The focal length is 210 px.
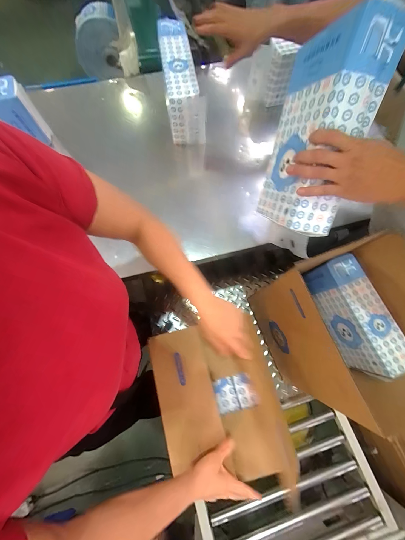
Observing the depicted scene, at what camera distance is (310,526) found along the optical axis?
751 millimetres

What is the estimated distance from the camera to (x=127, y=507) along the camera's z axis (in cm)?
31.5

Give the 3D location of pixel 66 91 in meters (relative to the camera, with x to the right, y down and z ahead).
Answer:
(-0.564, -0.739, 0.877)

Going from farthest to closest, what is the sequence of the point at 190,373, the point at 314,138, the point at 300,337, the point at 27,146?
the point at 300,337 → the point at 190,373 → the point at 314,138 → the point at 27,146

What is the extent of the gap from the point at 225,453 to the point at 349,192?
0.524m

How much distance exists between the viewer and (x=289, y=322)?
23.10 inches

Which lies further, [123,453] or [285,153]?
[123,453]

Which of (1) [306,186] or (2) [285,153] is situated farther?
(2) [285,153]

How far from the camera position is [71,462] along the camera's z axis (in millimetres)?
1153

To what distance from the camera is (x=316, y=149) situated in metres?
0.356

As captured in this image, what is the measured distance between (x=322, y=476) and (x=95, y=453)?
1.164 metres

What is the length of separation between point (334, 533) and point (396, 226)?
1031 millimetres

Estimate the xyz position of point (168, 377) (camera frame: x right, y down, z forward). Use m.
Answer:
(-0.078, 0.249, 0.490)

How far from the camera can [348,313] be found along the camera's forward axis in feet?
1.893

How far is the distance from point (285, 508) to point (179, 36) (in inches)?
60.30

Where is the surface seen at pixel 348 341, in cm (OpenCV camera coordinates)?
(43.1, 21.2, 62.6)

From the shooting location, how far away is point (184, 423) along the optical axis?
456 millimetres

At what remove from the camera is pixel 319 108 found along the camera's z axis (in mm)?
358

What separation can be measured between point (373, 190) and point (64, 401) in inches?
19.96

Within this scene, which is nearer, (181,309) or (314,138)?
(314,138)

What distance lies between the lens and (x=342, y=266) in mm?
595

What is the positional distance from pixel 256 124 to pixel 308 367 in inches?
36.78

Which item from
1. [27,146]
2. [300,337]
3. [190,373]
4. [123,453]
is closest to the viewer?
[27,146]
